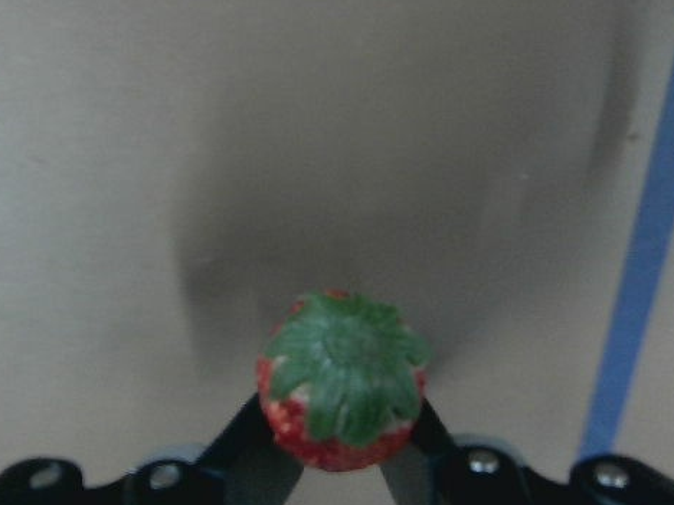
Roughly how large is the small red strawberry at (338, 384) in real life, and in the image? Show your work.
Physical size ≈ 3.3 cm
Edges: (324, 469), (354, 295)
Size in pixels = sqrt((354 - 324)^2 + (469 - 295)^2) = 177 px
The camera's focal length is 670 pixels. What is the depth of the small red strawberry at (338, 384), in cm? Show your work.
Depth = focal length * physical size / size in pixels = 670 * 3.3 / 177 = 12.5 cm
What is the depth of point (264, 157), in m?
0.144
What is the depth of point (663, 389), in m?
0.182
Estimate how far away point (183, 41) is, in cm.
13.2
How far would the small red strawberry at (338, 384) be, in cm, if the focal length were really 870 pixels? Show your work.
Depth = focal length * physical size / size in pixels = 870 * 3.3 / 177 = 16.2 cm
